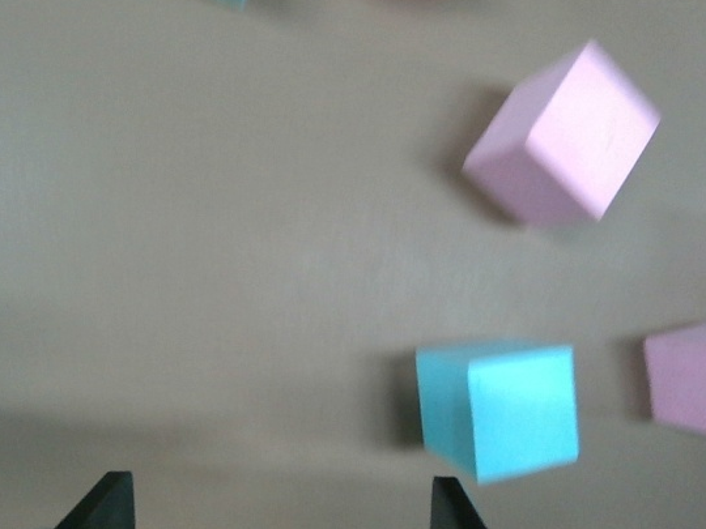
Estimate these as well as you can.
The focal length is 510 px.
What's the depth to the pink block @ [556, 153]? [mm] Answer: 254 millimetres
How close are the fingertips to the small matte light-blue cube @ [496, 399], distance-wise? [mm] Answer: 132 millimetres
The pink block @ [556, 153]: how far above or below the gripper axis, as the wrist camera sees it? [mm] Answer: Up: 133 millimetres
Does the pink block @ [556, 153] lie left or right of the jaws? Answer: Right
